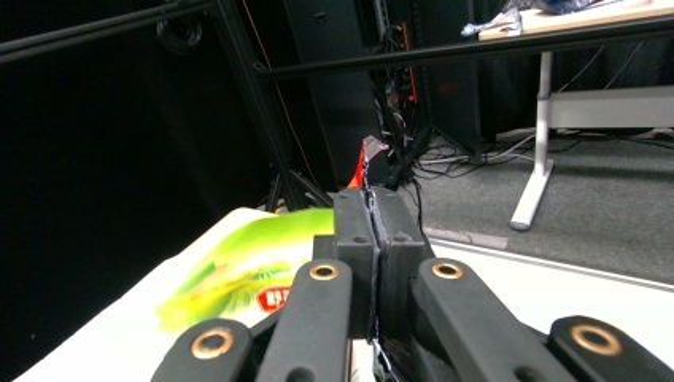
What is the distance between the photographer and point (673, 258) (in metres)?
1.07

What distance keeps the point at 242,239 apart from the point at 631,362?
6.47 inches

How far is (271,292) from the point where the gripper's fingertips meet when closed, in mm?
126

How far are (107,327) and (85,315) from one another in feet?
2.65

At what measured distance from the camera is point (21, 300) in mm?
934

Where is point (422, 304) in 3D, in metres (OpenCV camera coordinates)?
(0.017, 0.022, 0.068)

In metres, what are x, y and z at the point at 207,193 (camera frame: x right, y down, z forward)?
(-0.511, 0.010, 1.371)

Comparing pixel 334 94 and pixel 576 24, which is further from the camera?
pixel 334 94

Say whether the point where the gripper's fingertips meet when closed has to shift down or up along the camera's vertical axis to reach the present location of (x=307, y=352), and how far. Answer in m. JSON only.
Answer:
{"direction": "down", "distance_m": 0.016}

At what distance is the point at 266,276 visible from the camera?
0.21 m

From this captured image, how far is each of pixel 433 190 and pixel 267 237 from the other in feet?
5.20

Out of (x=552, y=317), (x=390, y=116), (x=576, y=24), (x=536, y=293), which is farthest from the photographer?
(x=390, y=116)

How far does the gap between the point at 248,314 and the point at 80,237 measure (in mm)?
1090

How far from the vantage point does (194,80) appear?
126.6cm

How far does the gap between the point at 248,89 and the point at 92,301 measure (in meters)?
0.88

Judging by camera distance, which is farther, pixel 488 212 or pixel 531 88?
pixel 531 88

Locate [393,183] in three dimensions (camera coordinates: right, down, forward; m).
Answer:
(0.280, -0.034, 1.698)

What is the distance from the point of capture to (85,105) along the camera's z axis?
1000 mm

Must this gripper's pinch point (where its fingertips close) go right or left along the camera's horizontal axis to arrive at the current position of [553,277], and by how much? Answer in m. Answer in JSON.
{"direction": "right", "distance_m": 0.224}

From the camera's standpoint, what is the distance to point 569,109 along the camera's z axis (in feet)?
4.56

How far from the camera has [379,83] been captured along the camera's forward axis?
1689mm

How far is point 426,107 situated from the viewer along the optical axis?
1998 mm

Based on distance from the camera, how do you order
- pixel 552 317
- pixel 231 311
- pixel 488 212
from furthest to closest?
pixel 488 212
pixel 552 317
pixel 231 311

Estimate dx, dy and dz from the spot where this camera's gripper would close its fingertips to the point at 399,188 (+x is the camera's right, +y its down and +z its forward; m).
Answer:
(0.315, -0.018, 1.653)

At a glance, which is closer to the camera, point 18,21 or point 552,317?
point 552,317

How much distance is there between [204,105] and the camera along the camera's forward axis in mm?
1310

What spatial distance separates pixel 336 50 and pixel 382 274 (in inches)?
56.67
